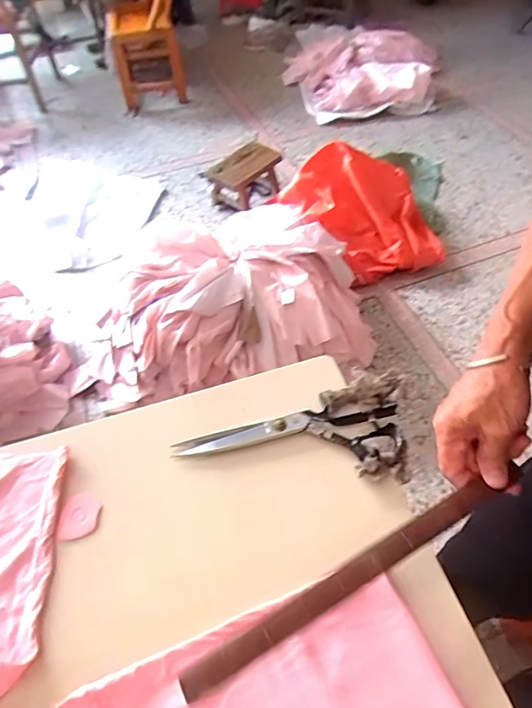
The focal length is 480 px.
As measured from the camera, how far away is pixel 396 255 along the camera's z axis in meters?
1.469

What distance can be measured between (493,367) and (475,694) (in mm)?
252

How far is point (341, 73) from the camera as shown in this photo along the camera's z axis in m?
2.167

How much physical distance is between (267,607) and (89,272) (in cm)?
142.2

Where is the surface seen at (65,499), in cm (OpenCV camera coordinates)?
(-19.2, 13.9, 46.0)

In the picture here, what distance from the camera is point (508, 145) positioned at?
1.899 metres

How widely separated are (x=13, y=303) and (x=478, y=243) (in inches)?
57.70

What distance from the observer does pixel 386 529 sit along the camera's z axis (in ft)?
1.499

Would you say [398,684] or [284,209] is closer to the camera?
[398,684]

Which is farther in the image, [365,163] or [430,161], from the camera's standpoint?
[430,161]

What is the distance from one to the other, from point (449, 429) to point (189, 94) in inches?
92.81

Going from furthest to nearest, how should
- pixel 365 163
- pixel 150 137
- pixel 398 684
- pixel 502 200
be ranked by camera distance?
pixel 150 137
pixel 502 200
pixel 365 163
pixel 398 684

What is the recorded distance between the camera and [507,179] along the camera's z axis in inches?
70.53

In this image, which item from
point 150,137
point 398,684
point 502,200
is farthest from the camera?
point 150,137

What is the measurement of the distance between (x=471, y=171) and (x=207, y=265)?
1254 millimetres

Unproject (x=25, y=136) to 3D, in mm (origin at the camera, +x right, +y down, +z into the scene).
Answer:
(-1075, -973, 2157)

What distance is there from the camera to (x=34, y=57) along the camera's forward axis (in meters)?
2.350

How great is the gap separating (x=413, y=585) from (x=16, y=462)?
397 mm

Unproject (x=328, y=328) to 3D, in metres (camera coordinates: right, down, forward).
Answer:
(0.149, -0.061, 1.146)

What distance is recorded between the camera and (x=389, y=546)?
1.270ft

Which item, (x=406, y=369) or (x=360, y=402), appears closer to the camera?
(x=360, y=402)

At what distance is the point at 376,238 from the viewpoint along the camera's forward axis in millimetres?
1520

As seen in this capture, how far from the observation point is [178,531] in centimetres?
46.4
